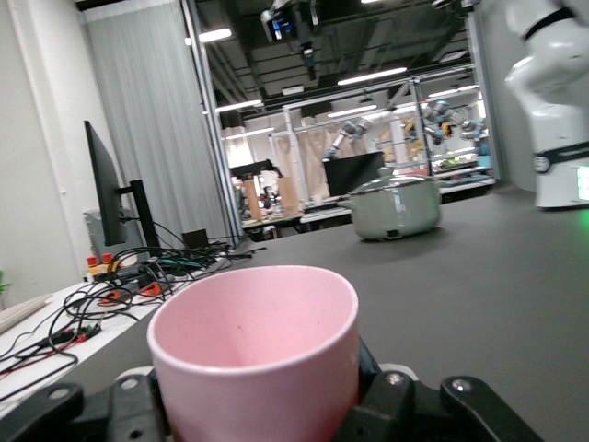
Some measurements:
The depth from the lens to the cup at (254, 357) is 14.4 cm.
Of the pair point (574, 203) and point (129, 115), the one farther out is point (129, 115).
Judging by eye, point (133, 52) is 268.7 cm from the camera.
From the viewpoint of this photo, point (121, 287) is 95.4 cm away.
